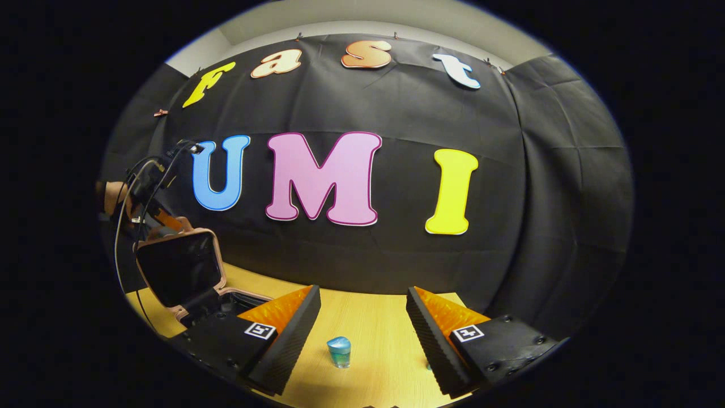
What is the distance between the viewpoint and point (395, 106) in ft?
1.634

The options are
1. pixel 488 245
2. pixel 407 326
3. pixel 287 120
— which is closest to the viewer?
pixel 407 326

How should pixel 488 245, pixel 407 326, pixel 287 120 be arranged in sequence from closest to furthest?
pixel 407 326 < pixel 287 120 < pixel 488 245

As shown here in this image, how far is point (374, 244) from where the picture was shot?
1.803 feet

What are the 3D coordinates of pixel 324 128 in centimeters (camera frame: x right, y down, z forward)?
(-11.7, -27.4, 49.1)

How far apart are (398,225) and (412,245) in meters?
0.092

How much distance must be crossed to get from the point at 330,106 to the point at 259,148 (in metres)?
0.274

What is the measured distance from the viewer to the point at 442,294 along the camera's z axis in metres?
0.588

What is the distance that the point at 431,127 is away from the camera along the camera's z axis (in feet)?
1.655

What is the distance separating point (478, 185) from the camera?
0.522 metres

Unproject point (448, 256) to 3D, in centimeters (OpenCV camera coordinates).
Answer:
(28.8, 18.7, 55.5)

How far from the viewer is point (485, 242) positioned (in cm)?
54.2

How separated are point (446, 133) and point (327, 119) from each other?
38.3 centimetres

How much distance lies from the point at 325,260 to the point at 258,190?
1.131 ft

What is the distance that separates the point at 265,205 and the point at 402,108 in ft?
1.868

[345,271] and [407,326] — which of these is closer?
[407,326]

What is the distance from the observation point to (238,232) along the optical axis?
569 millimetres

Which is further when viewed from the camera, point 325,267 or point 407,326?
point 325,267

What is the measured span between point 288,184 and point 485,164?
659 millimetres

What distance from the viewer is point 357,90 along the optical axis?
1.615 feet

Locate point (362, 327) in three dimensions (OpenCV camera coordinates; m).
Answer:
(-0.003, 0.394, 0.426)

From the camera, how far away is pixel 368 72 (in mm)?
493

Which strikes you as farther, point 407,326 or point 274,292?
point 274,292
